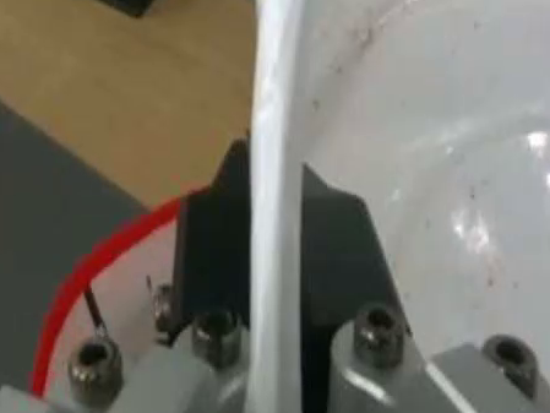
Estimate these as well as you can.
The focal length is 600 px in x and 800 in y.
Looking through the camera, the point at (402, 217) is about 0.191 metres away.
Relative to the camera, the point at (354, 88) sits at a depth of 0.180 metres.
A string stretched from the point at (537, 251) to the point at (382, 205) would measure 0.048 metres.
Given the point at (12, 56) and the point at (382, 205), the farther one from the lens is the point at (12, 56).
